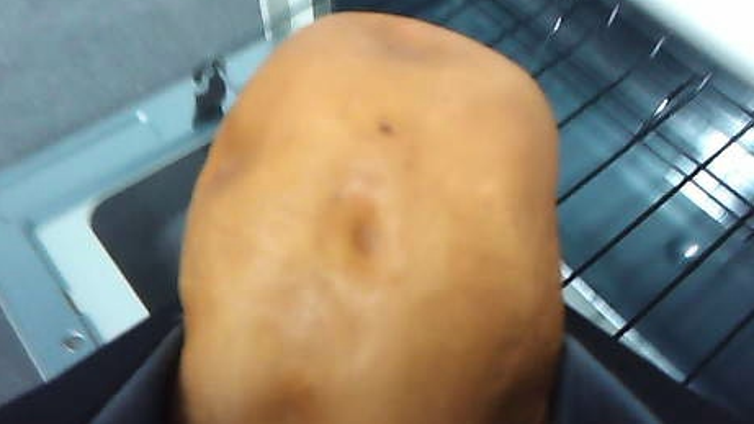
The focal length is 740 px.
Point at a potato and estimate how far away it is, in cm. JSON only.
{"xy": [370, 293], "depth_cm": 8.7}
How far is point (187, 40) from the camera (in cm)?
39.1
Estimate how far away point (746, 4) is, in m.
0.145
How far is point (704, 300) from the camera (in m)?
0.292
